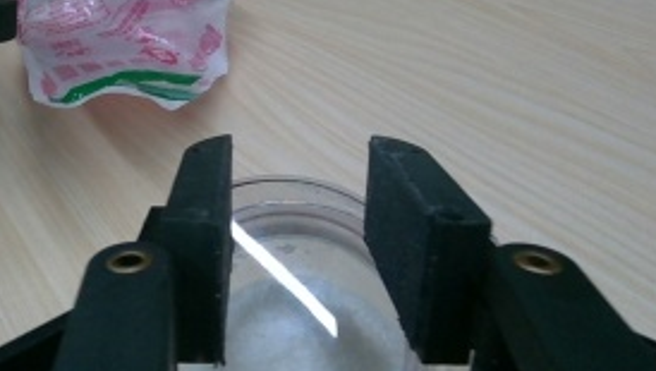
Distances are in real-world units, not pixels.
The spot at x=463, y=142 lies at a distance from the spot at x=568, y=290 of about 9 inches.
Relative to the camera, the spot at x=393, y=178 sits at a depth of 4 inches.
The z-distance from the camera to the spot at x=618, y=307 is 9 inches.
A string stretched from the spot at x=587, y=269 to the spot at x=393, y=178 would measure 7 inches.
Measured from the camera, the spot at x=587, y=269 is 9 inches away.
